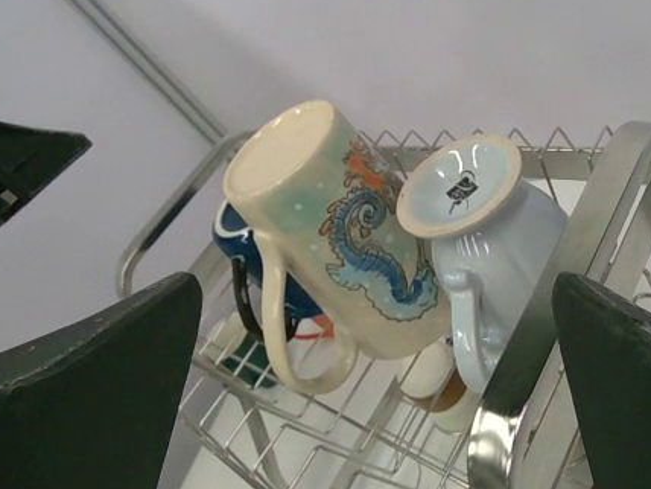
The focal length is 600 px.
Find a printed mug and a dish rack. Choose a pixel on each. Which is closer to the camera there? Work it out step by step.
Printed mug: at (317, 194), depth ≈ 29.4 cm
Dish rack: at (353, 460), depth ≈ 72.0 cm
Comparison: 29.4 < 72.0
Closer: printed mug
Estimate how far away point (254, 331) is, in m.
0.393
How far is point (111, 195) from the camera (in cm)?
92.2
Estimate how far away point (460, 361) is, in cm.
27.7
